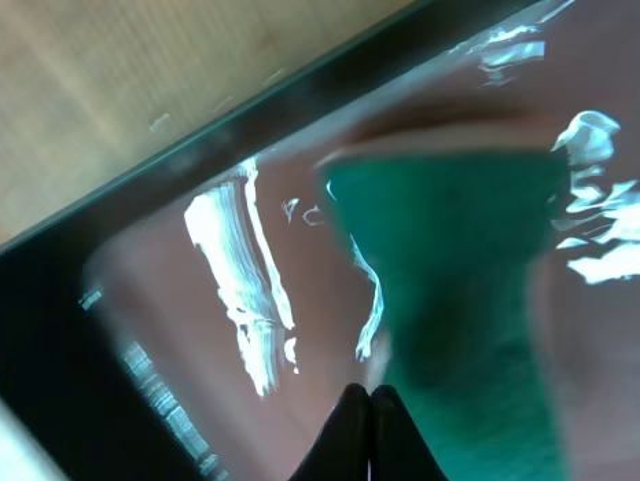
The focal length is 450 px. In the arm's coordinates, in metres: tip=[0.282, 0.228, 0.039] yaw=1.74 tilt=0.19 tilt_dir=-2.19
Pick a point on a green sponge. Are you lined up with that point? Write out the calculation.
Green sponge: at (471, 316)
Where the gripper would land: (385, 324)
Offset right in the picture ~ 0.025 m
Offset up in the picture ~ 0.005 m
Picture right, in the arm's axes = (cos(yaw), sin(yaw)) = (cos(1.74), sin(1.74)) = (-0.168, 0.986)
Picture up, in the arm's axes = (-sin(yaw), cos(yaw)) = (-0.986, -0.168)
Move = offset right * picture right + offset up * picture up = 0.025 * (-0.168, 0.986) + 0.005 * (-0.986, -0.168) = (-0.009, 0.024) m
New position = tip + move = (0.282, 0.228) + (-0.009, 0.024) = (0.273, 0.252) m
Distance to move = sqrt((-0.009)**2 + 0.024**2) = 0.026 m
Lined up (within 0.02 m)? 0.026 >= 0.02, so no
